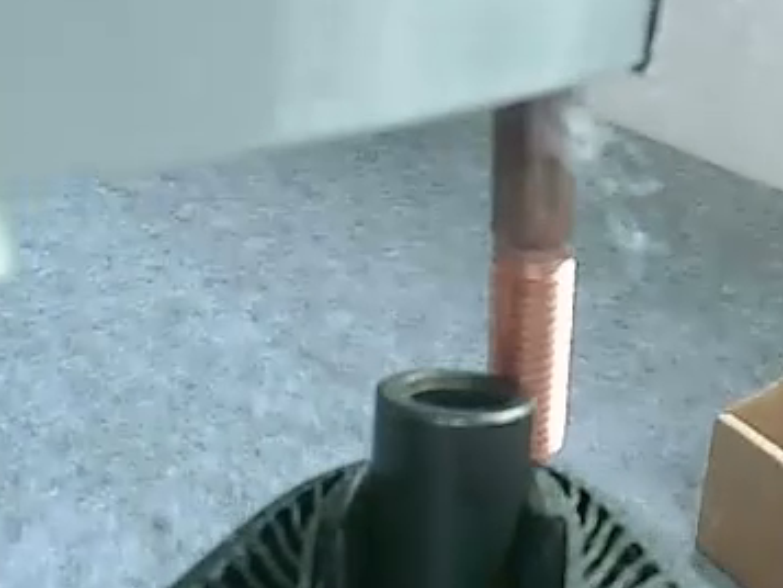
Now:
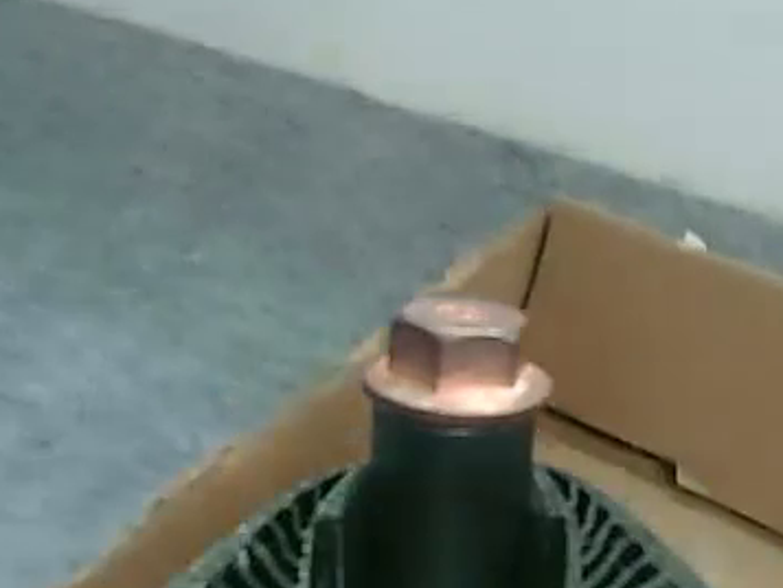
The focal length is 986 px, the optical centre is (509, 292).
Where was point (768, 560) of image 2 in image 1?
out of view
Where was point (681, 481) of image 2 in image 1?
out of view
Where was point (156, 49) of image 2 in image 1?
[680, 160]
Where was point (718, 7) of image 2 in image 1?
out of view
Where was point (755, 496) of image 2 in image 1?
out of view
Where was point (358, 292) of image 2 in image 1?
out of view
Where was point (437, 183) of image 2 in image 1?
out of view
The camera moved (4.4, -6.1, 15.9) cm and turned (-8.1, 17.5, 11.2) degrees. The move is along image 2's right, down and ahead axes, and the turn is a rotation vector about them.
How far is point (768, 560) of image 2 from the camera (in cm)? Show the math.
Same point in image 1: out of view, so can't triangulate
Depth by eye ≈ 21.5 cm
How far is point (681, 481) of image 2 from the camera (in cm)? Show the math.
Same point in image 1: out of view, so can't triangulate
Depth by eye ≈ 22.6 cm
